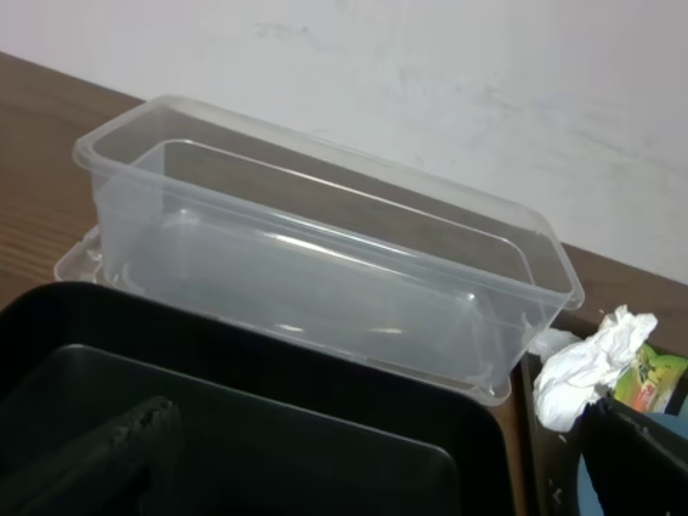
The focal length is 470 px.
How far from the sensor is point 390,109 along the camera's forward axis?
1.852 ft

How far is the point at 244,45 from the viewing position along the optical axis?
1.820 feet

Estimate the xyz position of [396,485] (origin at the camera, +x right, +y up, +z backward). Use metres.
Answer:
(0.030, -0.129, -0.261)

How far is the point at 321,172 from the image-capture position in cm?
39.2

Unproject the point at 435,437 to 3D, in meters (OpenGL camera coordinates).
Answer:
(0.057, -0.112, -0.284)

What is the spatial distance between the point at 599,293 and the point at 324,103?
40.1 cm

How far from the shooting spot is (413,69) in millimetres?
537

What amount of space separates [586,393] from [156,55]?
1.922ft

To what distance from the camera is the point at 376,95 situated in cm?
55.9

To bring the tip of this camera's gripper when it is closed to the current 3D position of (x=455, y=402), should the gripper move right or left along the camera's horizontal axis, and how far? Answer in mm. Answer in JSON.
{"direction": "right", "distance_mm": 59}

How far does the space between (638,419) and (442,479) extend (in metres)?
0.22

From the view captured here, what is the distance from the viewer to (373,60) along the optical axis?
54.0cm

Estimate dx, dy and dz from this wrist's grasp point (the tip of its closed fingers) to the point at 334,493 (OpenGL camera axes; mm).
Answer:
(-12, -92, -154)

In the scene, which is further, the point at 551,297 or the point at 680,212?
the point at 680,212

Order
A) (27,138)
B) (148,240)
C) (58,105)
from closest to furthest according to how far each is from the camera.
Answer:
(148,240) < (27,138) < (58,105)

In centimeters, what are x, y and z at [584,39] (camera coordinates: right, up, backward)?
(26.5, 24.2, -49.1)

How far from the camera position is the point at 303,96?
575 millimetres

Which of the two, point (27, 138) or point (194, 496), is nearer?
point (194, 496)

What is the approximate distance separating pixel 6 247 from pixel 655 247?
71.1 cm

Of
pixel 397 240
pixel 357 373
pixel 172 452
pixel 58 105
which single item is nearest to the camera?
pixel 172 452

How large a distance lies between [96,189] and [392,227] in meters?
0.22

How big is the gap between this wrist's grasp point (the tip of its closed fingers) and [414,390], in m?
0.19

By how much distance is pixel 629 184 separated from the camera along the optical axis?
56.4 centimetres

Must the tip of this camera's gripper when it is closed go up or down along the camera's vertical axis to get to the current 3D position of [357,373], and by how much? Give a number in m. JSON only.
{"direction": "down", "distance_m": 0.033}

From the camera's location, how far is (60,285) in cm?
26.3

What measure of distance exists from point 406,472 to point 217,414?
4.49 inches
